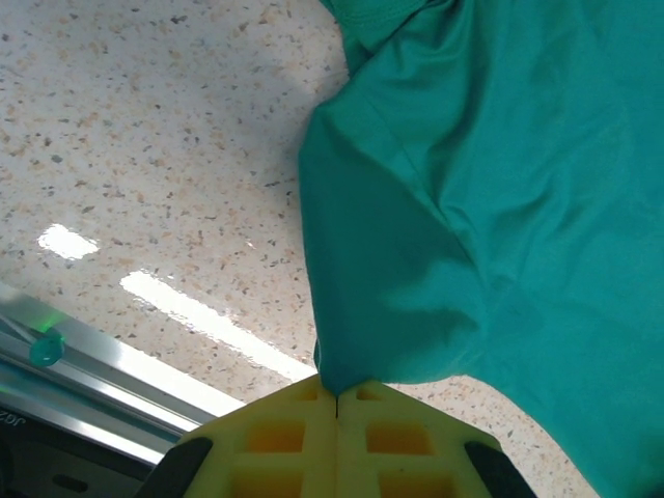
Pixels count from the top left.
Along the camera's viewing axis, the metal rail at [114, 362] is 0.20m out.
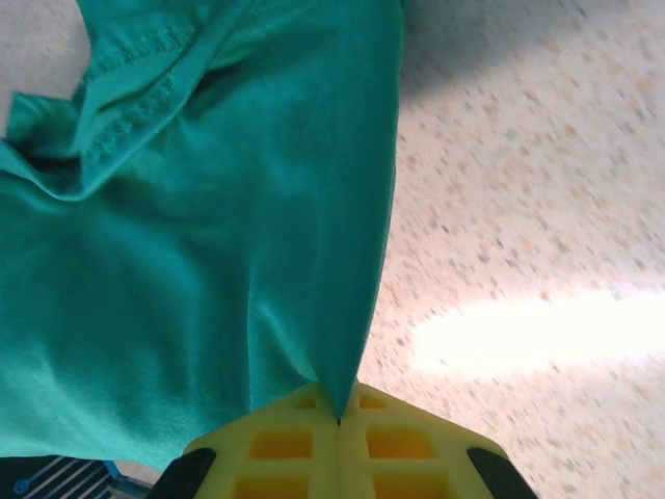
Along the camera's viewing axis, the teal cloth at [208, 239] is 0.17m out.
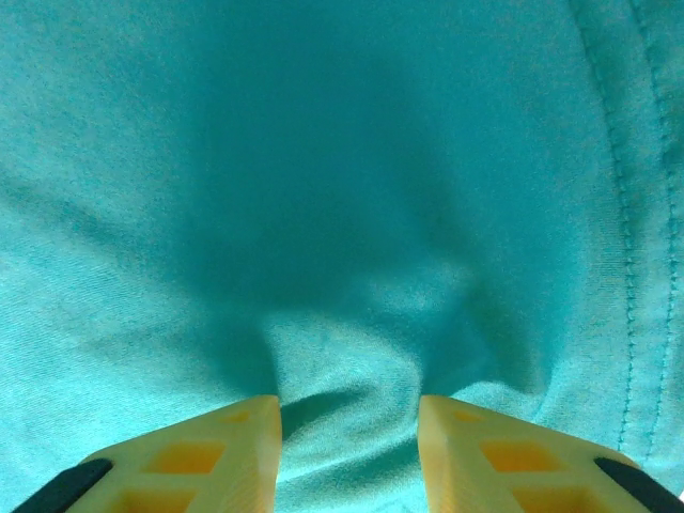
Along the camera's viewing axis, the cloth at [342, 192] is 0.08m out.
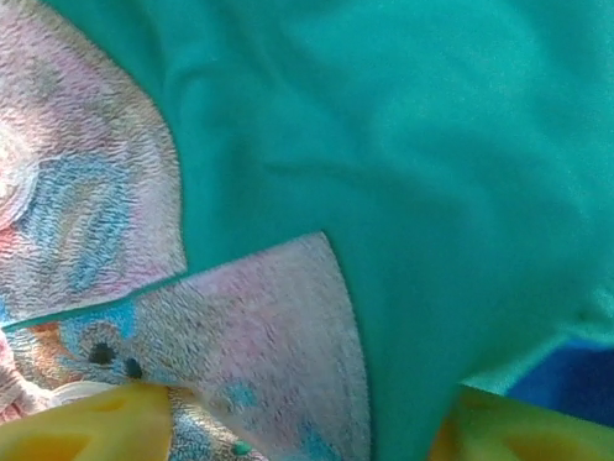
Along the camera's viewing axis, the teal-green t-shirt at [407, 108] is 0.09m out.
